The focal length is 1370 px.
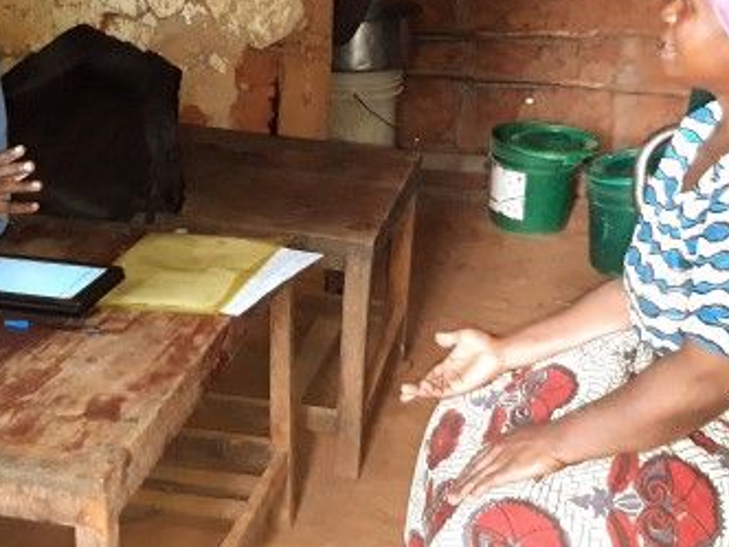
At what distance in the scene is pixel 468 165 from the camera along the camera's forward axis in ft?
19.5

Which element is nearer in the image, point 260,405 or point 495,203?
point 260,405

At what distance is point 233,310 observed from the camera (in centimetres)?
232

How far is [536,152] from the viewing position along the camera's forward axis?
17.3ft

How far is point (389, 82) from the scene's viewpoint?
16.9ft

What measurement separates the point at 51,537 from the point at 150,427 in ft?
4.31

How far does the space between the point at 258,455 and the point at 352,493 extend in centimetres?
31

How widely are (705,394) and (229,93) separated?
255 cm

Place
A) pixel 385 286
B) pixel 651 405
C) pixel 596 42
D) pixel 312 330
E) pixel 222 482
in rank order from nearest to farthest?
pixel 651 405
pixel 222 482
pixel 312 330
pixel 385 286
pixel 596 42

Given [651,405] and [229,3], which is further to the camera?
[229,3]

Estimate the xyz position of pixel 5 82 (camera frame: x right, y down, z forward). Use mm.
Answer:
(-879, -467, 3275)

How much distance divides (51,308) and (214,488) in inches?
41.9

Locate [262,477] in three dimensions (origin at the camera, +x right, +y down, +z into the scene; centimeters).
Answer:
(-22, 44, 299)

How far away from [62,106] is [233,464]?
3.12 feet

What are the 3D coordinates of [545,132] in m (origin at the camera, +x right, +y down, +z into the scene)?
(0.72, -0.57, 5.55)

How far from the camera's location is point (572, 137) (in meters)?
5.52

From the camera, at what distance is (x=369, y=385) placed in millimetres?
3597

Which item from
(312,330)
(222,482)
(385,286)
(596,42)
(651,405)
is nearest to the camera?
(651,405)

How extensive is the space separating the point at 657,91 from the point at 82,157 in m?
3.31

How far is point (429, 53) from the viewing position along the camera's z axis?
582 cm

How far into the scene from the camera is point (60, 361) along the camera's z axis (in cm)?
208

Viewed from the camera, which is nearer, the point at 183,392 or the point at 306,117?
the point at 183,392

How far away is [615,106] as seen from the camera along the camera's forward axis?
577cm
